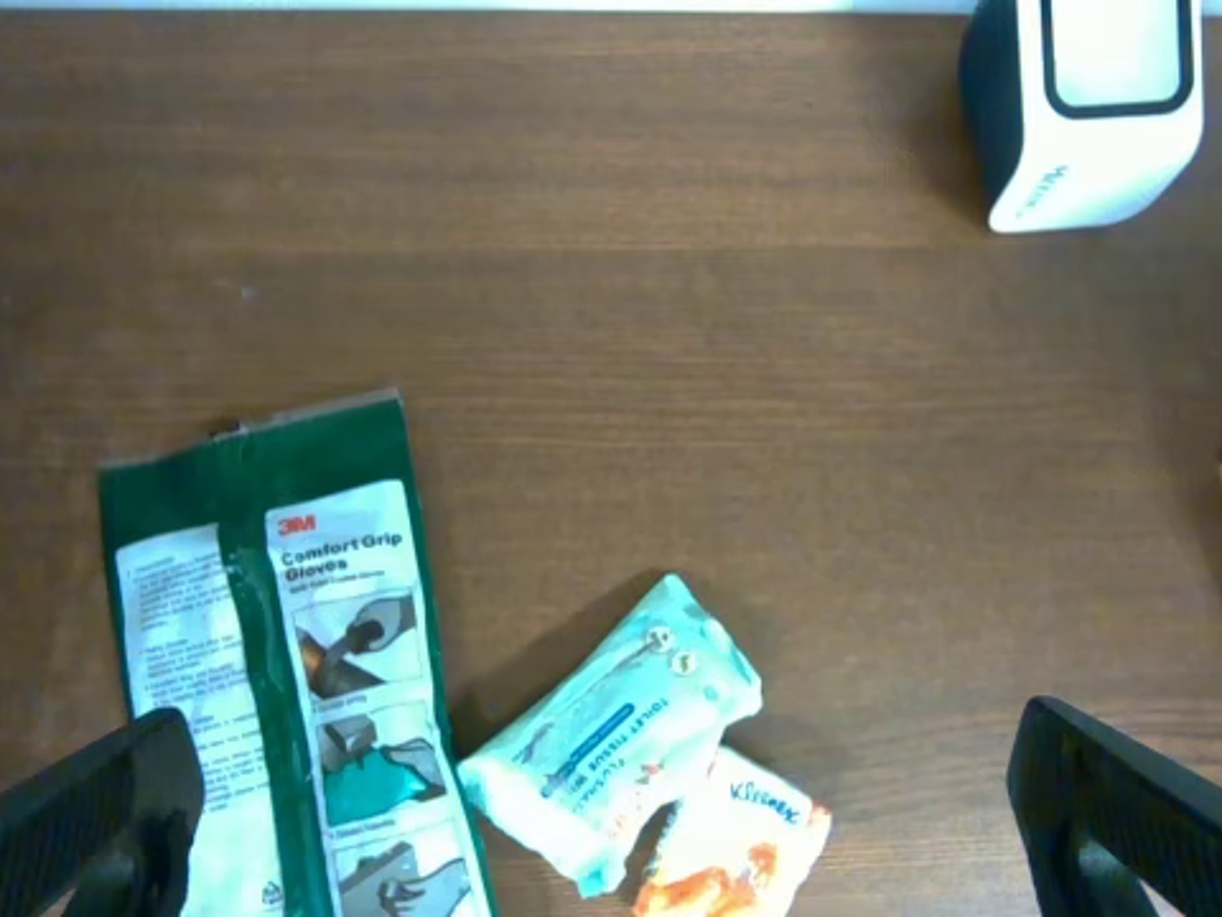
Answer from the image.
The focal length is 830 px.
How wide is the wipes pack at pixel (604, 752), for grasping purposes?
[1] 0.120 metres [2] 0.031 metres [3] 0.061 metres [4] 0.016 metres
3
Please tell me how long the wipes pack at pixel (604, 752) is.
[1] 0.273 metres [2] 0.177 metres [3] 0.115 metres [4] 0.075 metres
3
